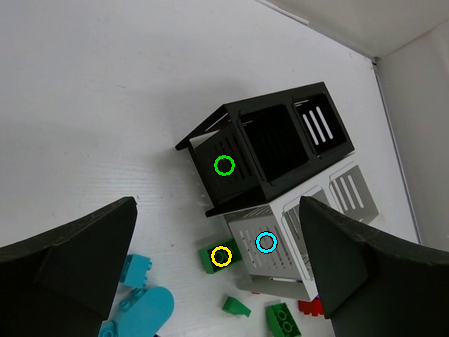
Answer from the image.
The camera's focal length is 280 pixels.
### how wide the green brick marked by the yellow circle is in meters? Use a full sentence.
The estimated width of the green brick marked by the yellow circle is 0.033 m.

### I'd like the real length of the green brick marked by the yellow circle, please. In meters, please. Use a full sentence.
The actual length of the green brick marked by the yellow circle is close to 0.051 m.

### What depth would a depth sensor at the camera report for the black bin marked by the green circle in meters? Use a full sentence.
The depth at the black bin marked by the green circle is 0.325 m.

